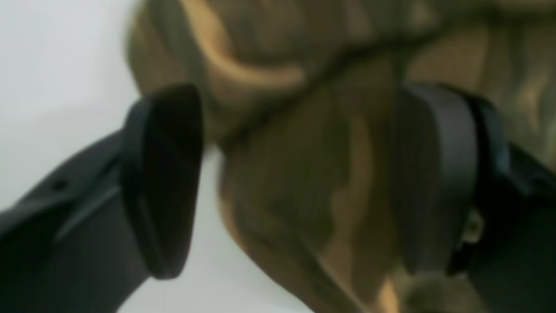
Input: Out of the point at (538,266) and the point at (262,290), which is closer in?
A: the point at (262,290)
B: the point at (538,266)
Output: B
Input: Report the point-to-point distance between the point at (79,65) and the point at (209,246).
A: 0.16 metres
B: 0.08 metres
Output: B
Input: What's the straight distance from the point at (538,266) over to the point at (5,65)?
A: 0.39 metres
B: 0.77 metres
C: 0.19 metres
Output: C
